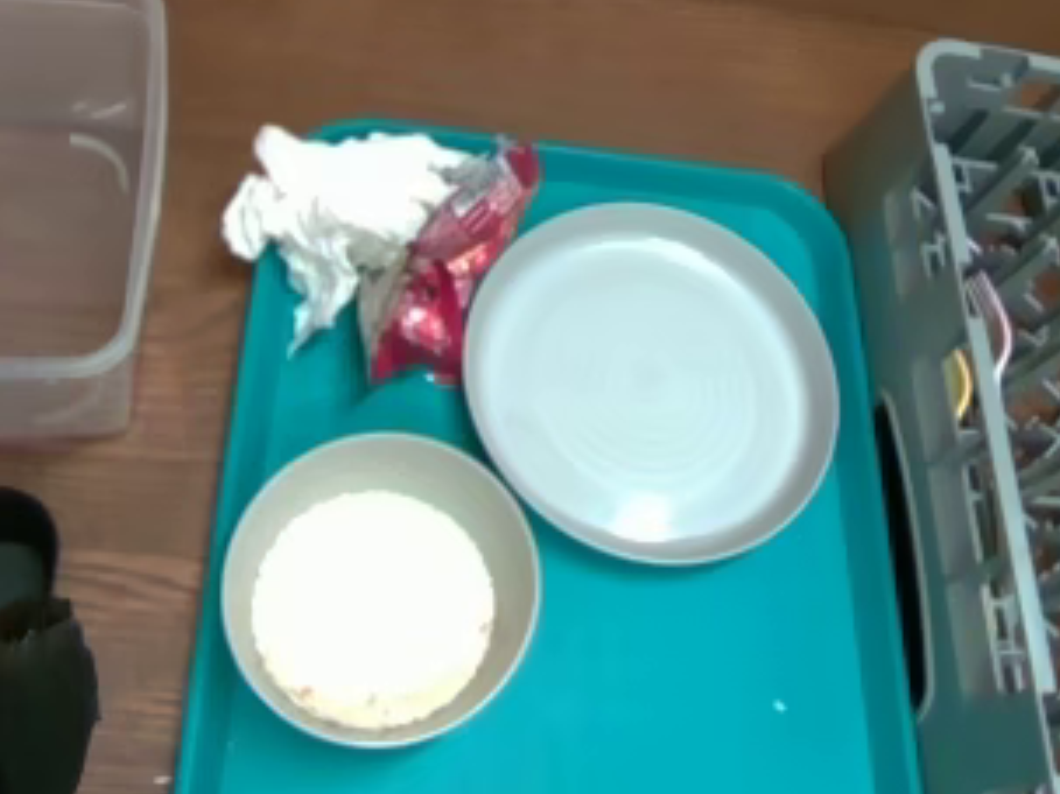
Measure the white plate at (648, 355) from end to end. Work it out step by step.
True size ~ 18.5 cm
Edge pixels: (467, 383), (834, 383)
Size in pixels = 834 - 467 = 367 px
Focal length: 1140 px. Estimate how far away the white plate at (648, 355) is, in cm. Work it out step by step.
Distance = focal length * true size / size in pixels = 1140 * 18.5 / 367 = 57.5 cm
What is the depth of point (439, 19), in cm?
64.5
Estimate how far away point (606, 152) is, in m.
0.61
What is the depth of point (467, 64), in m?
0.63
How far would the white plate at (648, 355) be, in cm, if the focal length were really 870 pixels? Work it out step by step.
Distance = focal length * true size / size in pixels = 870 * 18.5 / 367 = 43.9 cm
